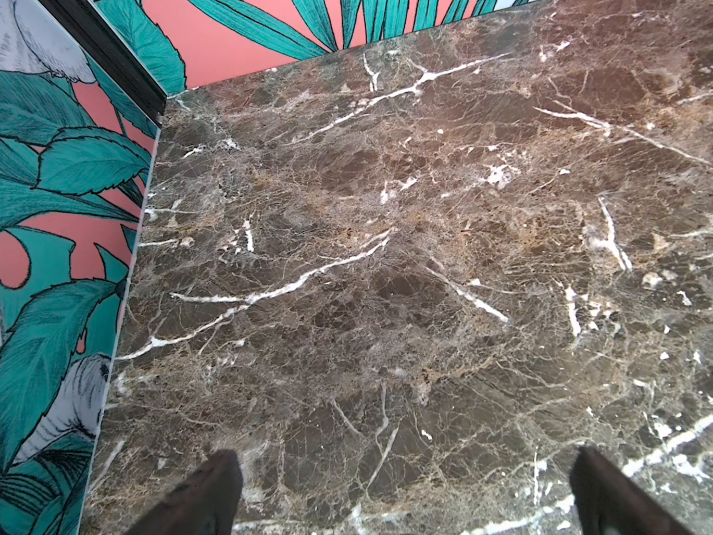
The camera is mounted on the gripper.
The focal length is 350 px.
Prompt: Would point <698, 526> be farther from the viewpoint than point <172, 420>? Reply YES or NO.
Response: NO

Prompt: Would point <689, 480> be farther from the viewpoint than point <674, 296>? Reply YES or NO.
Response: NO

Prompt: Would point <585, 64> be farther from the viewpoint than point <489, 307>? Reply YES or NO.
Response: YES

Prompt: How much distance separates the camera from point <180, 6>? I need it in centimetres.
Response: about 46.9 cm

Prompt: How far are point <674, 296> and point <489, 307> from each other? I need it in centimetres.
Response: about 14.7 cm

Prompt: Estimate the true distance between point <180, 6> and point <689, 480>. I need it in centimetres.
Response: about 67.0 cm

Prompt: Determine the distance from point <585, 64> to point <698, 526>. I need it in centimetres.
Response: about 41.3 cm

